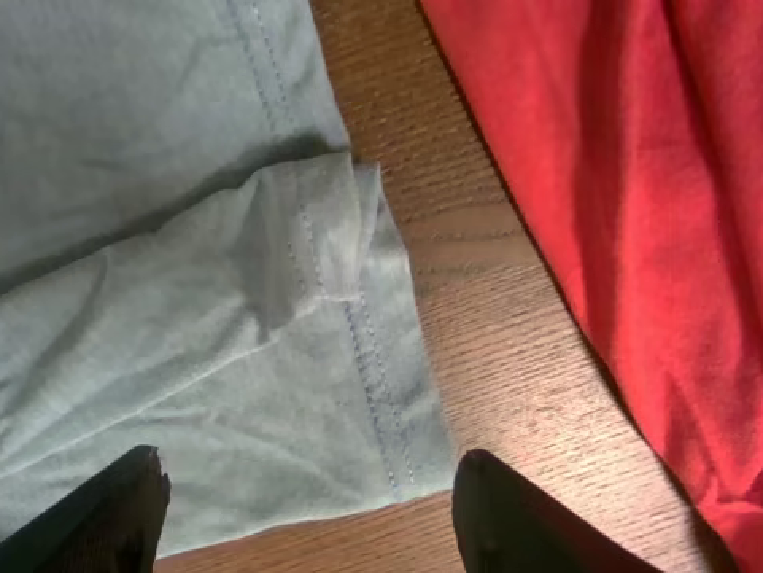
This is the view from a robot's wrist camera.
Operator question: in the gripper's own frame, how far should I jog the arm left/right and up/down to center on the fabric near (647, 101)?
It's 93 mm right and 59 mm up.
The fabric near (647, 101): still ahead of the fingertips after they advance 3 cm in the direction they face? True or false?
True.
